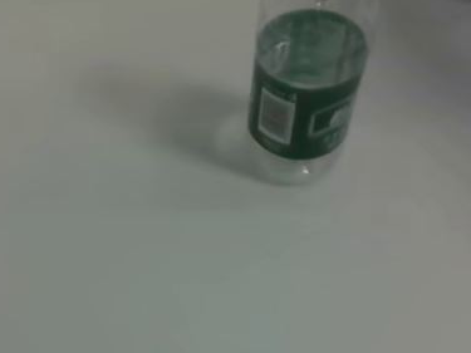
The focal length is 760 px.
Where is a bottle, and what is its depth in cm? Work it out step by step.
Pixel: (318, 15)
Endpoints: (254, 69), (359, 82)
Apparent span = √((359 - 254)² + (82 - 69)²) = 106 px
Physical span ≈ 5.3 cm
Depth = focal length × physical span / apparent span = 760 × 5.3 / 106 = 38.0 cm
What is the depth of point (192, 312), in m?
0.387
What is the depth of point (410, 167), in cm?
44.8
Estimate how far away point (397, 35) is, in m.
0.522
